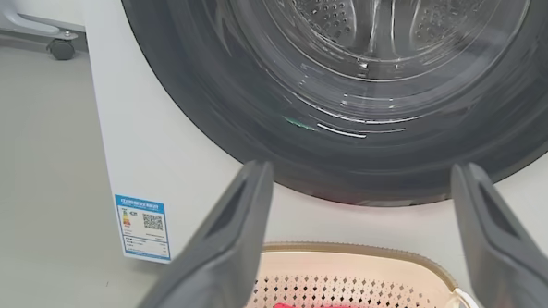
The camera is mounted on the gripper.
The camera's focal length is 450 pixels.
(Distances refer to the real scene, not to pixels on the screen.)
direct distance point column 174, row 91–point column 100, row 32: 98 mm
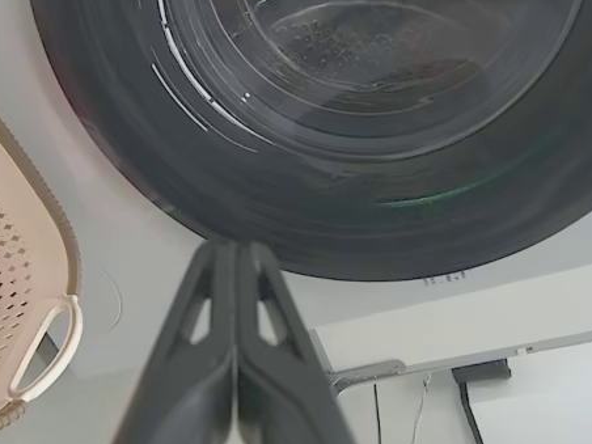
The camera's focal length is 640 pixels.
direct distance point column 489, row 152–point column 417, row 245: 86 mm
